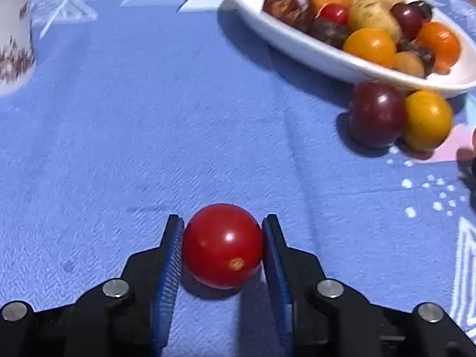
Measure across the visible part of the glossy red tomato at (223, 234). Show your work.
Actual size ~ 3.0 cm
Endpoints: (218, 289), (227, 203)
Size in pixels = sqrt((227 - 218)**2 + (289 - 203)**2) = 86 px
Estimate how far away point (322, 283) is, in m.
0.076
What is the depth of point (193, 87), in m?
0.216
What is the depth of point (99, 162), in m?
0.166
